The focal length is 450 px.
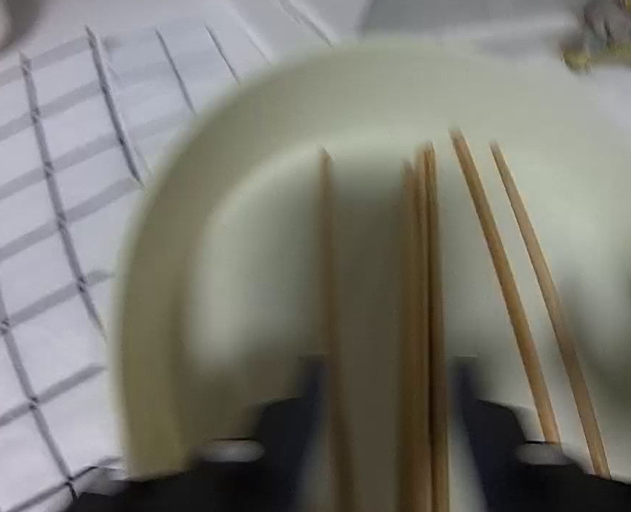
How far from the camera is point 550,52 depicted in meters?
0.36

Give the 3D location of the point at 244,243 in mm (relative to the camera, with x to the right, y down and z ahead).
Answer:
(-31, -5, 192)

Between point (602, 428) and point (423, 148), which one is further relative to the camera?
point (423, 148)

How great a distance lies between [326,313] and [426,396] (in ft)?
0.18

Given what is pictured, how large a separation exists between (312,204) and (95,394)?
0.13 m

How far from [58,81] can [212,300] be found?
6.95 inches

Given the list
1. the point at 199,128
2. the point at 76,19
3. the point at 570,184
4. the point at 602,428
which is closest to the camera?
the point at 199,128

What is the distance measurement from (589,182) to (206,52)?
0.829ft

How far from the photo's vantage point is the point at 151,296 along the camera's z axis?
0.14 metres

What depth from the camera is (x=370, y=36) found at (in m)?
0.23

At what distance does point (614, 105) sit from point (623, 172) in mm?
221

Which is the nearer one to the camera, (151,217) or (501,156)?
(151,217)

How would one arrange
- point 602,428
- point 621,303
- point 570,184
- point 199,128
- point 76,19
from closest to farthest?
1. point 199,128
2. point 602,428
3. point 621,303
4. point 570,184
5. point 76,19

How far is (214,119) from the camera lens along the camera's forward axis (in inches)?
6.09

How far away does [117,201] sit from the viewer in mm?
211

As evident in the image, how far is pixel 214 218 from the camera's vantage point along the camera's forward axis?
0.627ft

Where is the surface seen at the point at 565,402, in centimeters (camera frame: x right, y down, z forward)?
(11.9, 7.2, 18.3)

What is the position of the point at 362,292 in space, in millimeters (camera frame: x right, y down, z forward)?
(21, 16, 194)

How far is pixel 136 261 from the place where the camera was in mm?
129

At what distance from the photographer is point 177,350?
165mm

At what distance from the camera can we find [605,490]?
60mm

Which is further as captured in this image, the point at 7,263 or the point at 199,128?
the point at 7,263

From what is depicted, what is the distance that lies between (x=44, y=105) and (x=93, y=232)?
95 millimetres
